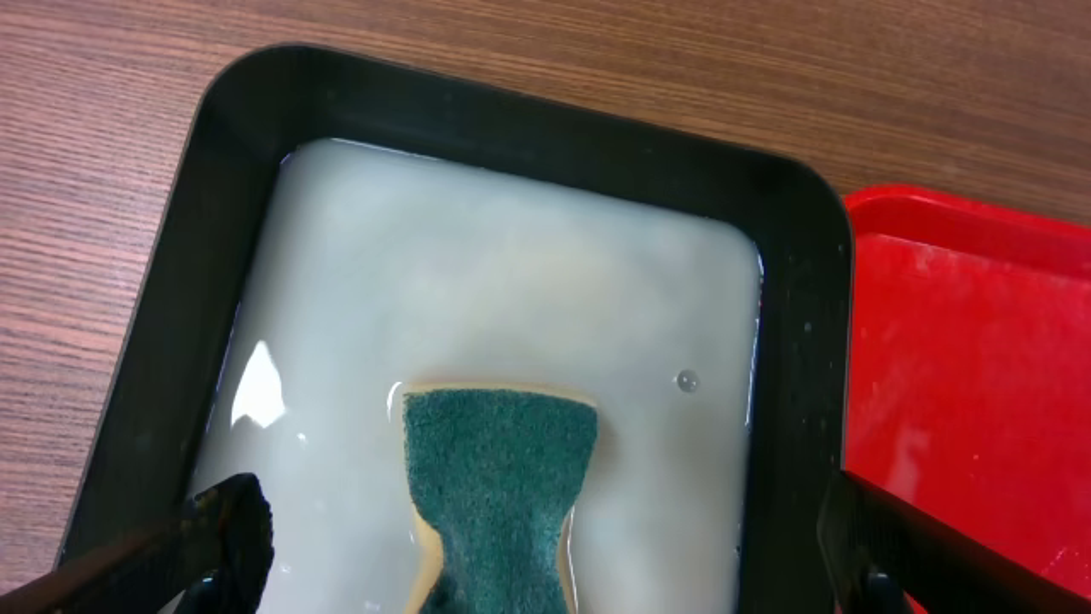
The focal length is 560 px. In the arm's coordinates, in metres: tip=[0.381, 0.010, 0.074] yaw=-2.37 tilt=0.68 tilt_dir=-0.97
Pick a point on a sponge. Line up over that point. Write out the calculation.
Sponge: at (498, 440)
Spot straight below the gripper: (509, 471)
Gap right in the image ≈ -0.004 m
Gap up in the image ≈ 0.009 m
Image right, in the arm's axes = (cos(yaw), sin(yaw)) = (cos(-2.37), sin(-2.37)) = (-0.717, -0.697)
Image up, in the arm's axes = (-sin(yaw), cos(yaw)) = (0.697, -0.717)
Move = gap right × image right + gap up × image up = -0.004 × (-0.717, -0.697) + 0.009 × (0.697, -0.717) = (0.009, -0.004) m
Goal = tip + move = (0.381, 0.010) + (0.009, -0.004) = (0.390, 0.006) m
Length of the move = √(0.009² + (-0.004)²) = 0.010 m
Already lined up (within 0.02 m)? 0.010 < 0.02, so yes
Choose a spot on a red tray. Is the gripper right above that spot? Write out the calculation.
Red tray: at (967, 440)
Spot straight below the gripper: (509, 471)
Gap right in the image ≈ 0.169 m
Gap up in the image ≈ 0.009 m
Image right, in the arm's axes = (cos(yaw), sin(yaw)) = (cos(-2.37), sin(-2.37)) = (-0.717, -0.697)
Image up, in the arm's axes = (-sin(yaw), cos(yaw)) = (0.697, -0.717)
Move = gap right × image right + gap up × image up = 0.169 × (-0.717, -0.697) + 0.009 × (0.697, -0.717) = (-0.115, -0.124) m
Goal = tip + move = (0.381, 0.010) + (-0.115, -0.124) = (0.266, -0.114) m
Length of the move = √((-0.115)² + (-0.124)²) = 0.169 m
Lined up (within 0.02 m)? 0.169 ≥ 0.02, so no
